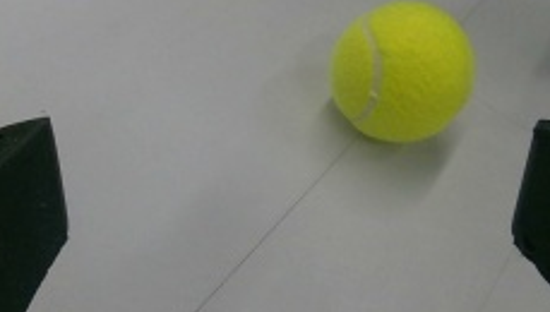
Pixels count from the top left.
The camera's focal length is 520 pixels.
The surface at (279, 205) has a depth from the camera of 238 mm.
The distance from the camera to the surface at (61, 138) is 238 mm.
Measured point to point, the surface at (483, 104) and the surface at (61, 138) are 230 mm apart.
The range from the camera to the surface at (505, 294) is 232 mm.
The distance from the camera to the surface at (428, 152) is 275 mm.
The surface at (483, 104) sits 306 mm from the camera.
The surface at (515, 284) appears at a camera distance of 236 mm.
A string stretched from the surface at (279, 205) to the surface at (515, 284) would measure 113 mm.
